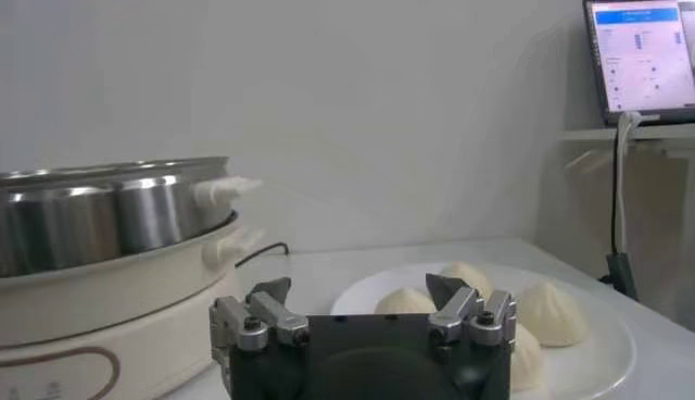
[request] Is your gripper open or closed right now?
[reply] My gripper is open.
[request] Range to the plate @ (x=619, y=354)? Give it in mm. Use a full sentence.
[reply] From where the picture was taken, the plate @ (x=619, y=354) is about 334 millimetres away.
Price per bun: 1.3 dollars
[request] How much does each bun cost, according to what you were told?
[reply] Each bun costs 1.3 dollars.
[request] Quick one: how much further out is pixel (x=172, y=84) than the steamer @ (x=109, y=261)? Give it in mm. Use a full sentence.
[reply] With the steamer @ (x=109, y=261) set to zero depth, pixel (x=172, y=84) sits at 393 millimetres.
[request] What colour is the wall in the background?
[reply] Light grey or off-white.
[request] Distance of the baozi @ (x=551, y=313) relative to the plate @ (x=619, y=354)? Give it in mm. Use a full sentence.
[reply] Measured point to point, the plate @ (x=619, y=354) and the baozi @ (x=551, y=313) are 66 millimetres apart.
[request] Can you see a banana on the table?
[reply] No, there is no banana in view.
